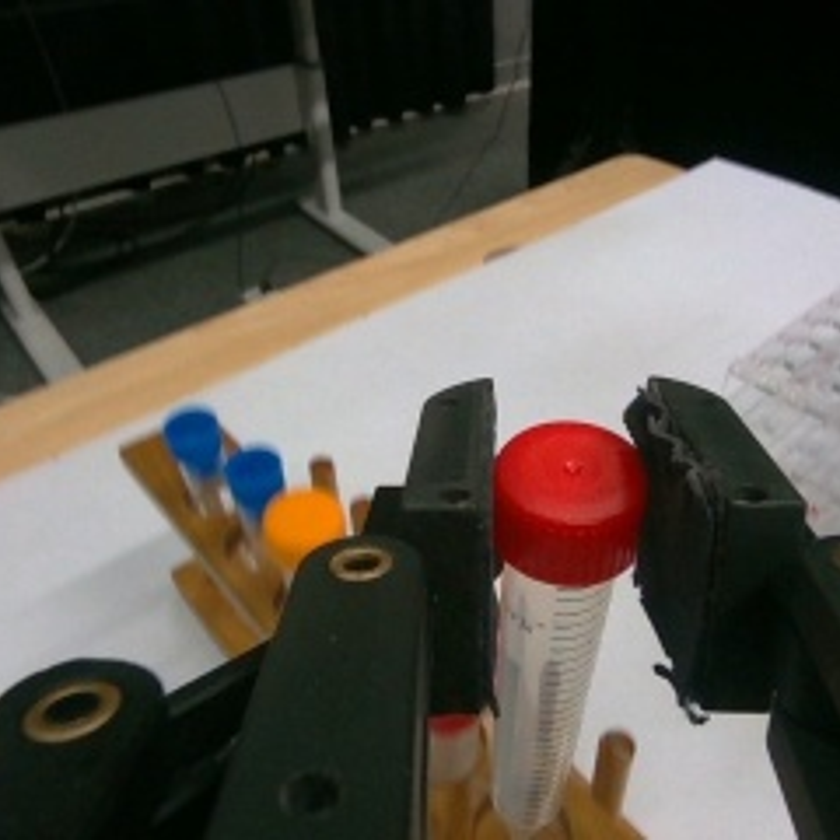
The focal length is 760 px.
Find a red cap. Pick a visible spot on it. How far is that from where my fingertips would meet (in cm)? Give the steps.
Where the fingertips would meet: at (561, 471), depth: about 11.4 cm
Red cap: at (572, 477), depth: about 9.2 cm
Ahead = object depth - fingertip depth = 9.2 - 11.4 = -2.2 cm
Right of the fingertips: about 0.0 cm
Down from the fingertips: about -0.1 cm
Total distance = sqrt(ahead^2 + right^2 + down^2) = sqrt((-2.2)^2 + 0.0^2 + (-0.1)^2) = 2.2 cm
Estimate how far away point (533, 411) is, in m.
0.43
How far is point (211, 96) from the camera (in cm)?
166.2
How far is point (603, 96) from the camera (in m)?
1.47
